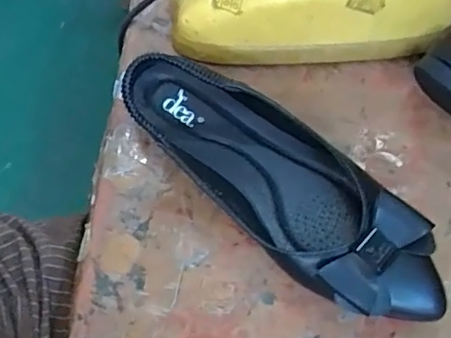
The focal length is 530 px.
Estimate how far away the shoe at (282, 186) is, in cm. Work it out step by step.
Opposite edges: (125, 69), (443, 316)
Real size parallel to the image plane: about 26.2 cm
Size in the image = sqrt((443 - 125)^2 + (316 - 69)^2) = 403 px
Distance from the camera = focal length * real size / size in the image = 530 * 26.2 / 403 = 34.5 cm
